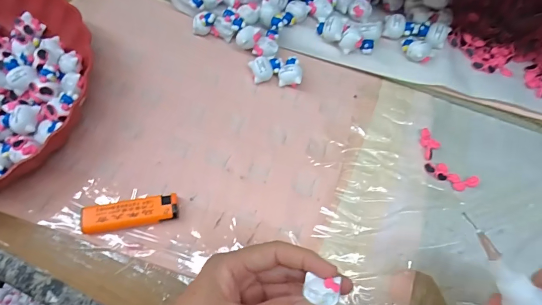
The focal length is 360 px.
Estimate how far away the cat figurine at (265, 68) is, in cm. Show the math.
Edges: (252, 73), (282, 62)
Physical size ≈ 3.5 cm
Size in pixels = √((282 − 252)² + (73 − 62)²) = 32 px
Depth = focal length × physical size ÷ size in pixels = 360 × 3.5 ÷ 32 = 39.4 cm
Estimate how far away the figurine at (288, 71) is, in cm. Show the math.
Edges: (291, 56), (291, 86)
Physical size ≈ 3.2 cm
Size in pixels = 86 − 56 = 30 px
Depth = focal length × physical size ÷ size in pixels = 360 × 3.2 ÷ 30 = 38.4 cm
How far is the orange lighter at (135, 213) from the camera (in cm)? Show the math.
Edges: (80, 223), (178, 207)
Physical size ≈ 8.8 cm
Size in pixels = √((178 − 80)² + (223 − 207)²) = 99 px
Depth = focal length × physical size ÷ size in pixels = 360 × 8.8 ÷ 99 = 32.0 cm
